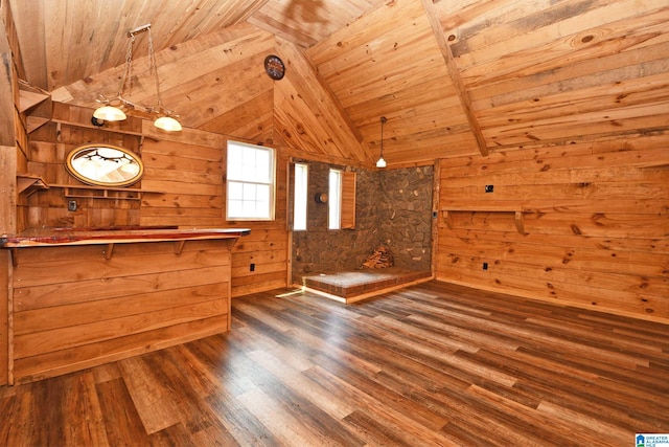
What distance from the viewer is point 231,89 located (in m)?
4.21

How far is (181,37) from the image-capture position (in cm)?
362

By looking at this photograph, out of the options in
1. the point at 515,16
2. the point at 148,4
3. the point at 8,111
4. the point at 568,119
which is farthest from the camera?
the point at 568,119

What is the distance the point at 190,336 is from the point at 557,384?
3096 mm

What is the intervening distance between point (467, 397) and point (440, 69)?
3873 mm

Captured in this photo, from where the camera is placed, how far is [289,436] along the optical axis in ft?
5.62

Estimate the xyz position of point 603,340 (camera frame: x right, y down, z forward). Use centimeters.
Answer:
(271, 118, 311)

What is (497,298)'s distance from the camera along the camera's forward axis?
456cm

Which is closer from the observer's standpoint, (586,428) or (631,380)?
(586,428)

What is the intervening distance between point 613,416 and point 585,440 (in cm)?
41

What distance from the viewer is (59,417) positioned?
1.82 meters

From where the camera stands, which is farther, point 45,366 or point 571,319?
point 571,319

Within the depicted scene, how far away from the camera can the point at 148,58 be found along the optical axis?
355 centimetres

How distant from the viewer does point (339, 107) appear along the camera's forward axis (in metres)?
5.46

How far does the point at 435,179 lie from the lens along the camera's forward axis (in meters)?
5.69

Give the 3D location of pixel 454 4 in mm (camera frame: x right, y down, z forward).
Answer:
(1354, -2472, 3496)

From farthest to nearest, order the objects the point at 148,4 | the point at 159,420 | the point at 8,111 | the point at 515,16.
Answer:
the point at 515,16
the point at 148,4
the point at 8,111
the point at 159,420

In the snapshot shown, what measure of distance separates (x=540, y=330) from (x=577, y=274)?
1.54 metres

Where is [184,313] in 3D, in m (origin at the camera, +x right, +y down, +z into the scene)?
(-1.41, 0.85, 2.91)

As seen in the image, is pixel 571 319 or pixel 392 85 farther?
pixel 392 85

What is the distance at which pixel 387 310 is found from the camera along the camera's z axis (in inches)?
155

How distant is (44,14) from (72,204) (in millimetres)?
1748

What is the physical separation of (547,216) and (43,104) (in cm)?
620
